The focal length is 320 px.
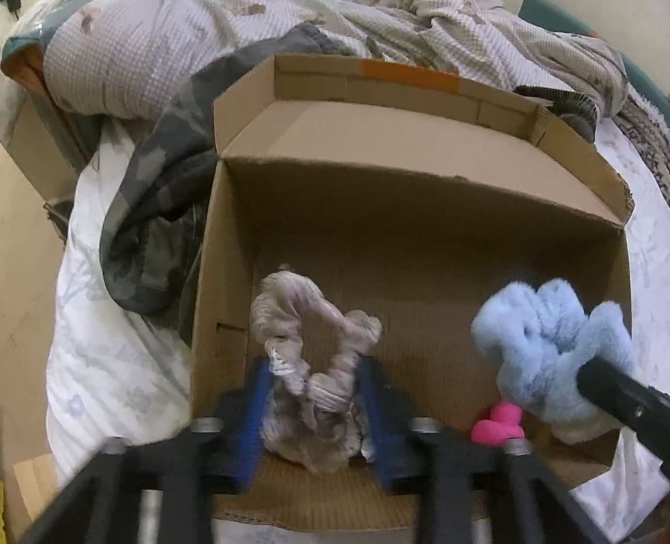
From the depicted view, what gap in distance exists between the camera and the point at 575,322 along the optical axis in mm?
126

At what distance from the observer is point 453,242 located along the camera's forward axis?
9.90 inches

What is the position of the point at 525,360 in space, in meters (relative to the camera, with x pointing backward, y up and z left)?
(-0.119, -0.038, -0.085)

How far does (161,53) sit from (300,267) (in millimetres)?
306

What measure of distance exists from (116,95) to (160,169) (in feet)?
0.59

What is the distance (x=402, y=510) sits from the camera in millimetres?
137

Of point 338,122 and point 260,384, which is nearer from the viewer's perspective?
point 260,384

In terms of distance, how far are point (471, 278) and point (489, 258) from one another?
2.8cm

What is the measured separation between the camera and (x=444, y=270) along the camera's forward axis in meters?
0.25

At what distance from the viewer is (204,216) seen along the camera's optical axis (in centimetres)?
23.3

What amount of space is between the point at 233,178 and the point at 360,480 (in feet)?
0.67

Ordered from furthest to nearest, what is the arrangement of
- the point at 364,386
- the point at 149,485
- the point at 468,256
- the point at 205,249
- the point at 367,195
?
the point at 468,256
the point at 367,195
the point at 205,249
the point at 364,386
the point at 149,485

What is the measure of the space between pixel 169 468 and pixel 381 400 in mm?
62

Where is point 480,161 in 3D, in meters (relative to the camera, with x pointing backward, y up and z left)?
(-0.184, 0.072, -0.096)

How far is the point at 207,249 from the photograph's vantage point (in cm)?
13.8

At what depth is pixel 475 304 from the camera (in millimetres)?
250

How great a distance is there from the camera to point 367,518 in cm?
12.9

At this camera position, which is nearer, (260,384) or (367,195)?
(260,384)

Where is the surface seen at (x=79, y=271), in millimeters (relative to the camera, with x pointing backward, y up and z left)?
(-255, 3, 267)

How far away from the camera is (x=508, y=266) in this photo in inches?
10.23

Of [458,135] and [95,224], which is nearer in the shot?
[458,135]

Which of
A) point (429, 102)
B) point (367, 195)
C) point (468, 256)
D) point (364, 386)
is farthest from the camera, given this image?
point (429, 102)

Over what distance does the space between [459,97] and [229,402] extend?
33.4 centimetres
